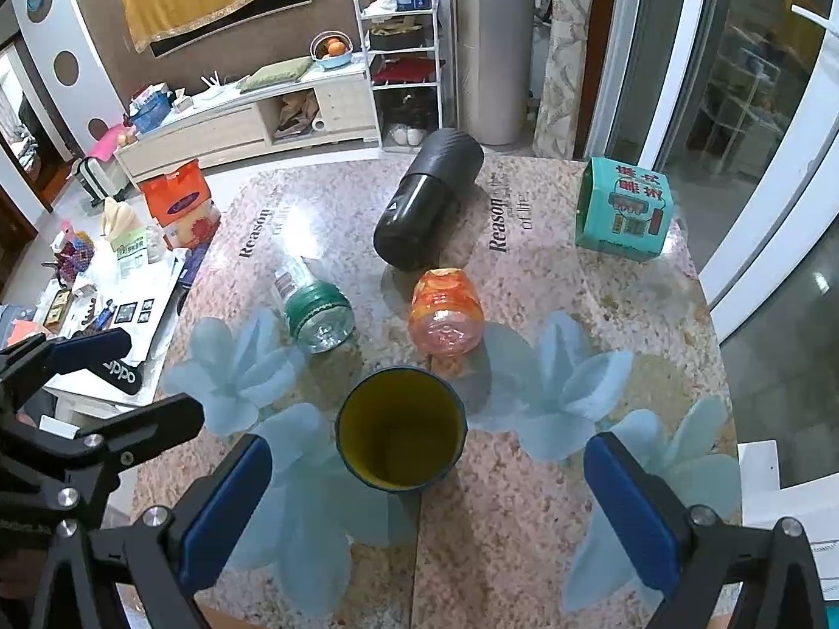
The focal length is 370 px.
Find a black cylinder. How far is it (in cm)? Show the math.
Position in the image: (407, 239)
Endpoints: (398, 185), (458, 212)
Span in the image = √((458 − 398)² + (212 − 185)²) = 66 px
Actual span ≈ 6.8 cm
Distance = focal length × actual span ÷ span in the image = 370 × 6.8 ÷ 66 = 38.1 cm
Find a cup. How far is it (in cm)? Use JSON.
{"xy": [401, 424], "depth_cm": 30.1}
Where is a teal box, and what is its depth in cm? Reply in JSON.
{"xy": [624, 212], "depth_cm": 32.1}
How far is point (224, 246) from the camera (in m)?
0.447
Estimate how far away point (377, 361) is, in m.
0.351
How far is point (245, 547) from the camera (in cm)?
26.9
